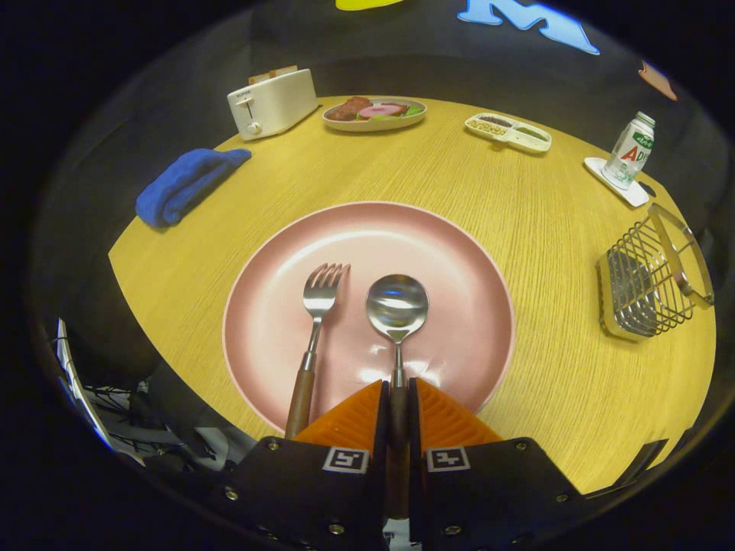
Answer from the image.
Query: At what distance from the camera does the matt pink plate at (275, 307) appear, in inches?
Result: Maybe 7.3 in.
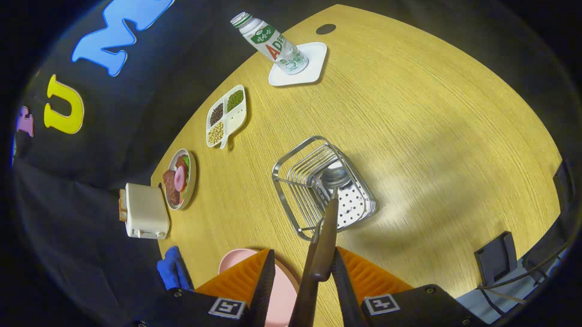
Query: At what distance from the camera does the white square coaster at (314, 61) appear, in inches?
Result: Maybe 15.2 in.
